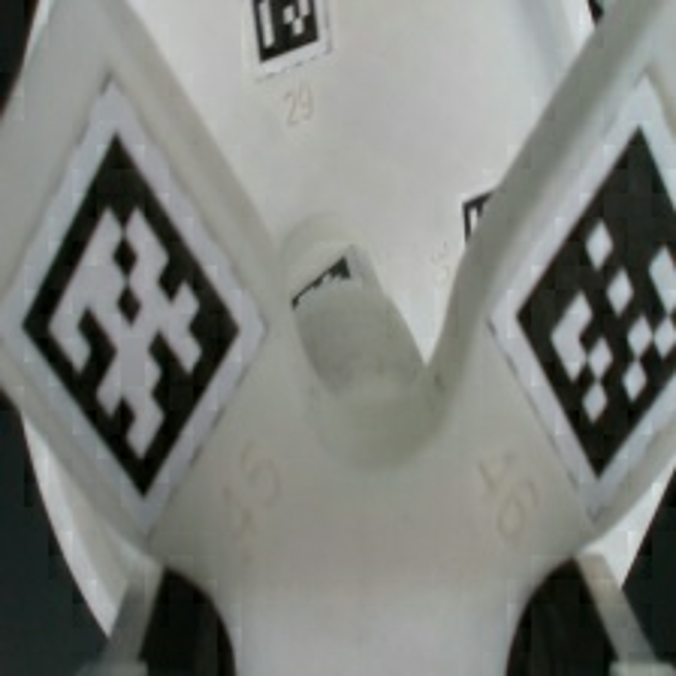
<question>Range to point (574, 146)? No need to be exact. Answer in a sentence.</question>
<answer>The z-distance from the camera to point (574, 146) is 6 cm.</answer>
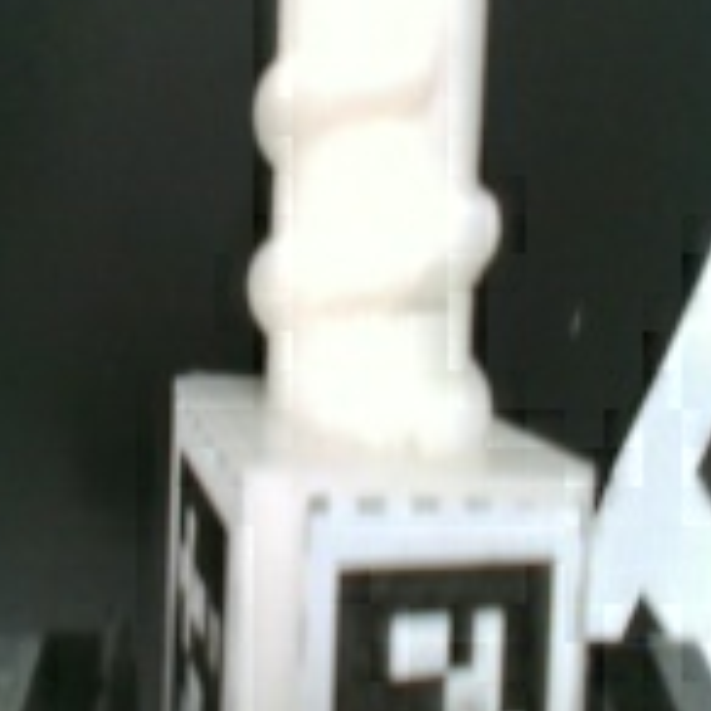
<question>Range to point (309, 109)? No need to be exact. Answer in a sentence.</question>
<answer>The z-distance from the camera to point (309, 109) is 7 cm.</answer>
